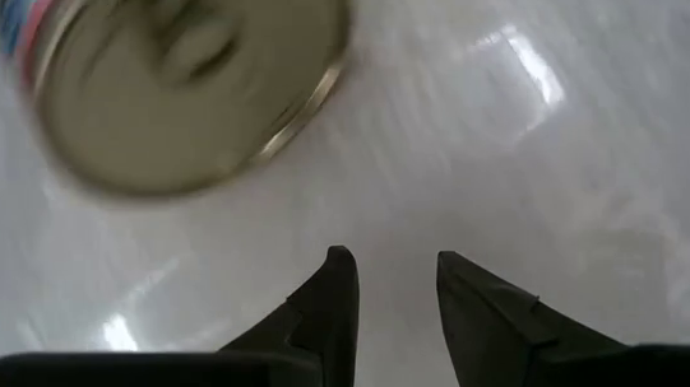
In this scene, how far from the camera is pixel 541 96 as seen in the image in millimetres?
125

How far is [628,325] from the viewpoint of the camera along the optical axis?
0.12 metres

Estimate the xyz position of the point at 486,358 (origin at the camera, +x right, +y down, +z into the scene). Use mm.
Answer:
(25, 29, 71)

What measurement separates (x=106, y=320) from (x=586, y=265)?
0.613ft

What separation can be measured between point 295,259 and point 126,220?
3.07 inches

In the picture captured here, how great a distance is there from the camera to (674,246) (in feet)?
0.38

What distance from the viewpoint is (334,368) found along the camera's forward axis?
0.220ft

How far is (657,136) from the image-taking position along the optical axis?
11.6cm

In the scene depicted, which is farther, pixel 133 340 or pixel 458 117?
pixel 133 340

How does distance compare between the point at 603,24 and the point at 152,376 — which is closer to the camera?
the point at 152,376

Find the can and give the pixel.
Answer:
(161, 74)

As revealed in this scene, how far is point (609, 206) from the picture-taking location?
0.392 ft

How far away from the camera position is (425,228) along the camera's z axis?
0.446ft

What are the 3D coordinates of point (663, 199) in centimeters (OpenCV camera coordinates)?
(9.3, 0.2, 11.5)

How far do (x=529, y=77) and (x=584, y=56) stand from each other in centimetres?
1.7

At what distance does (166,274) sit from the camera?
16.8cm

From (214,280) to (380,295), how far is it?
6.6 cm
